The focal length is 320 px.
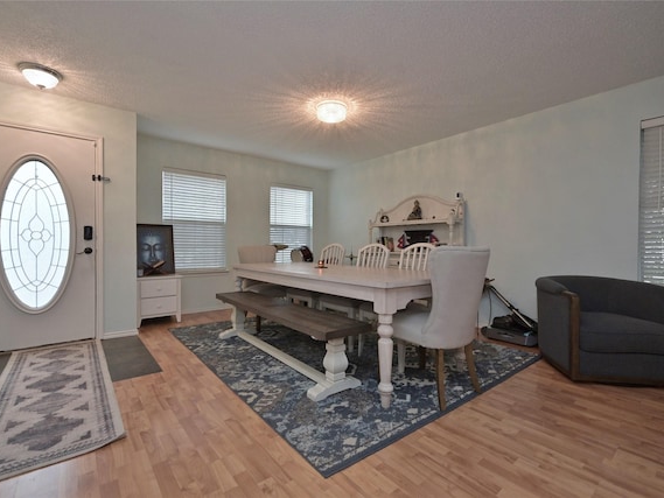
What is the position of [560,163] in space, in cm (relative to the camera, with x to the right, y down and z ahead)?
(247, -92, 347)

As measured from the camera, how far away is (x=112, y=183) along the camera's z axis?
357cm

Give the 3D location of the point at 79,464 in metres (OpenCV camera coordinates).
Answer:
(-1.22, 1.04, 1.52)

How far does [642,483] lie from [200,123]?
476cm

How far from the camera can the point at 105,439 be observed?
1.71 metres

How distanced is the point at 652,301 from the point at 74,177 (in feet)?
18.3

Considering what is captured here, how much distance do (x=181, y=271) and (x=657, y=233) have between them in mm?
5640

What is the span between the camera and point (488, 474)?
149cm

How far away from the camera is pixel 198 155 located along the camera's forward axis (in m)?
4.98

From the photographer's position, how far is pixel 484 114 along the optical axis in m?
3.73

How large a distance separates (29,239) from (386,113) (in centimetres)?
396

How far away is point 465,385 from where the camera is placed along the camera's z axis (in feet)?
7.91

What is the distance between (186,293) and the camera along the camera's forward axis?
484 cm

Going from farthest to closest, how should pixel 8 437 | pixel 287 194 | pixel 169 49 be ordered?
1. pixel 287 194
2. pixel 169 49
3. pixel 8 437

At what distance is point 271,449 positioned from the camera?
5.40ft

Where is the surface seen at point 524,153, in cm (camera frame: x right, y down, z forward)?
(226, -112, 376)

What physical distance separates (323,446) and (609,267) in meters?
3.24

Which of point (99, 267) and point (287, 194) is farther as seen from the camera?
point (287, 194)

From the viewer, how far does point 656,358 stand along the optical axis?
237cm

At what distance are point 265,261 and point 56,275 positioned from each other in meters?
2.26

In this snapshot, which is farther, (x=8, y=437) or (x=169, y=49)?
(x=169, y=49)

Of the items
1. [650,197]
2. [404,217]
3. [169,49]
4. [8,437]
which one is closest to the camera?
[8,437]

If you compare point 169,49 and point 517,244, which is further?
point 517,244
